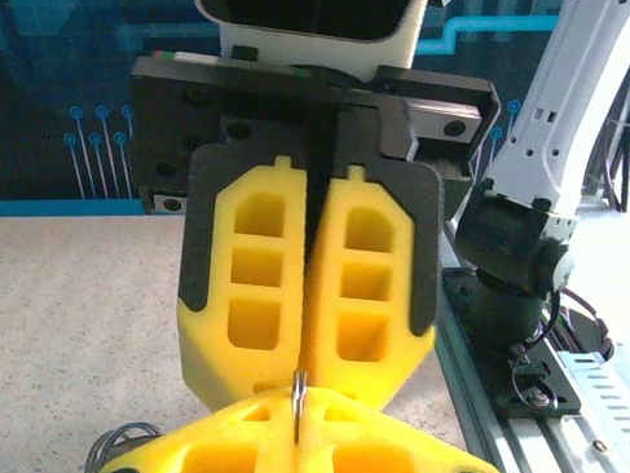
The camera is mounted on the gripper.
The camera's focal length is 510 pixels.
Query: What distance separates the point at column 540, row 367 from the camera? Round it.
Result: 17 inches
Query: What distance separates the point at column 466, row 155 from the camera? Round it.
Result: 6 inches
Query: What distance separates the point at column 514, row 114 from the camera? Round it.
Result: 28 inches
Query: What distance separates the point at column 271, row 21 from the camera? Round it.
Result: 4 inches
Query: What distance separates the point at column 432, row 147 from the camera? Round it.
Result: 6 inches
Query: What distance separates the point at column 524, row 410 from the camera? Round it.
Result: 16 inches
